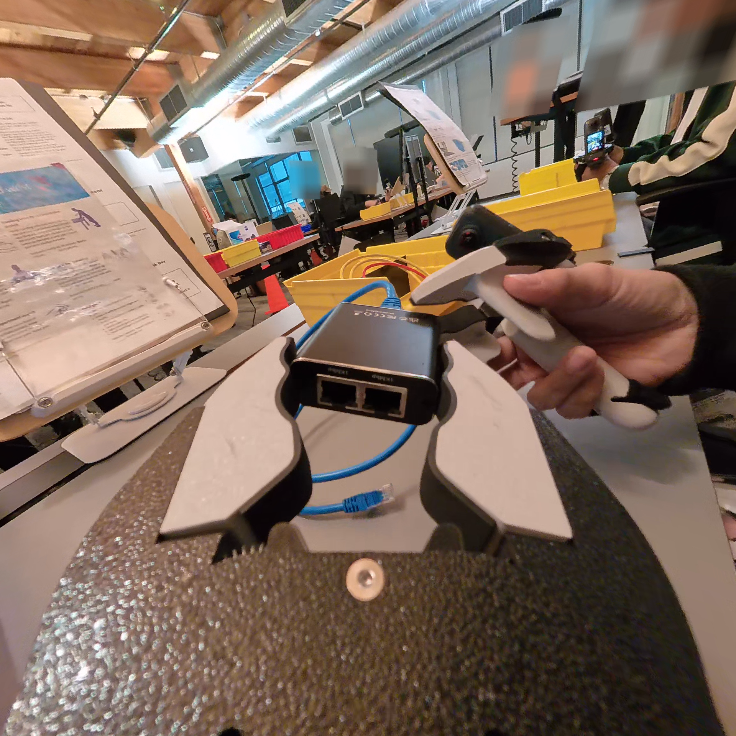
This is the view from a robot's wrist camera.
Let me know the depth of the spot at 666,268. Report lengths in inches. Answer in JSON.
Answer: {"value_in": 7.3}
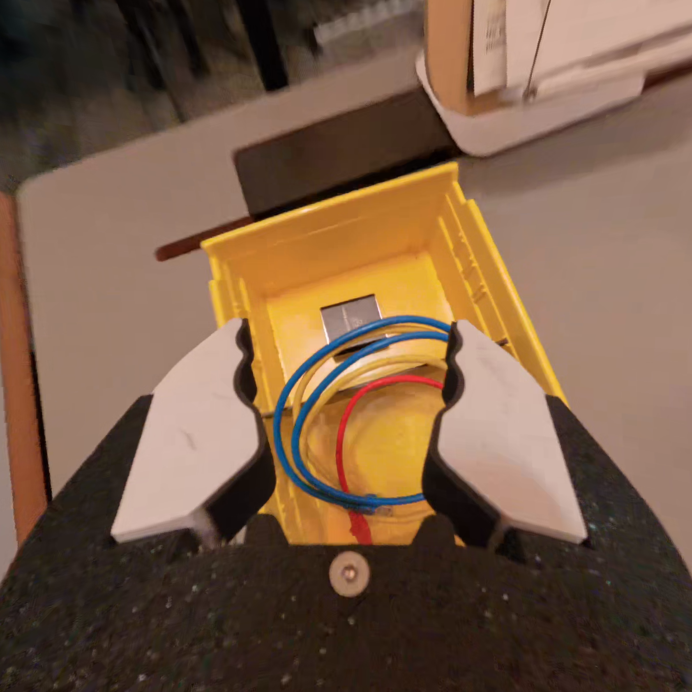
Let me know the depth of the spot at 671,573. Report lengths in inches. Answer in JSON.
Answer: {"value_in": 2.0}
